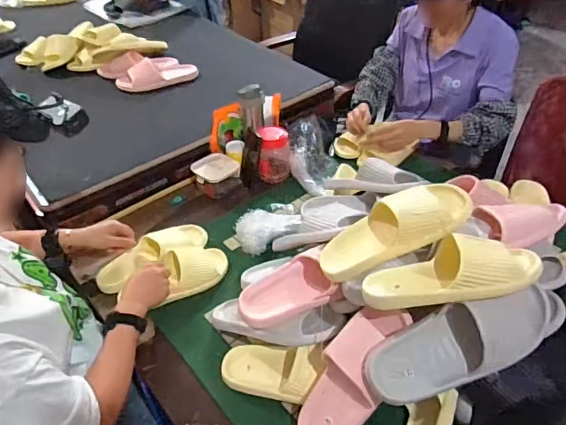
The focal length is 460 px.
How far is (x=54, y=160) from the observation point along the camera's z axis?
137.7 centimetres

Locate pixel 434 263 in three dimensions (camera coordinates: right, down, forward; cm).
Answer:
(21.7, 7.3, 65.7)

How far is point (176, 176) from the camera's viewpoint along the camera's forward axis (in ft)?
3.904

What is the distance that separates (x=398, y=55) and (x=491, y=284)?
3.039 ft

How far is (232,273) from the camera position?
0.977 metres

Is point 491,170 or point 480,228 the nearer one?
point 480,228

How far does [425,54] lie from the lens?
1245mm

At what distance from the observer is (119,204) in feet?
3.719

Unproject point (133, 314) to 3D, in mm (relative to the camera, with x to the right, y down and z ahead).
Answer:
(-268, 183, 819)

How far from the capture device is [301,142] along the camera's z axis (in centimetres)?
118.3

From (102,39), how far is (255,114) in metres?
0.633

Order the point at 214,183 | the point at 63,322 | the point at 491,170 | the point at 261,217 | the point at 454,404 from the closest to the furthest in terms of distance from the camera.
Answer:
the point at 454,404
the point at 63,322
the point at 261,217
the point at 214,183
the point at 491,170

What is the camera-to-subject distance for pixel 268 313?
0.748 meters

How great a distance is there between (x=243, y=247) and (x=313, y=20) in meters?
1.228

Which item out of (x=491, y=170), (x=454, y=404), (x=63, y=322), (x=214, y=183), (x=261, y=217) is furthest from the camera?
(x=491, y=170)

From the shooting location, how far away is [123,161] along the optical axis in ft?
4.733

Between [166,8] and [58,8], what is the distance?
44.9 centimetres

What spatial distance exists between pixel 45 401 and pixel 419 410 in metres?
0.553

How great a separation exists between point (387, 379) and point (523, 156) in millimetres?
969

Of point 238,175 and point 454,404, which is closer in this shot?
point 454,404

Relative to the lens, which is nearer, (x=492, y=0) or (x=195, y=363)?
(x=195, y=363)

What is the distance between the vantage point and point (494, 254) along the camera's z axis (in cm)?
59.7

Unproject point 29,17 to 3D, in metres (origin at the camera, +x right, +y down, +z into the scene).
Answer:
(-0.999, -0.765, 1.801)
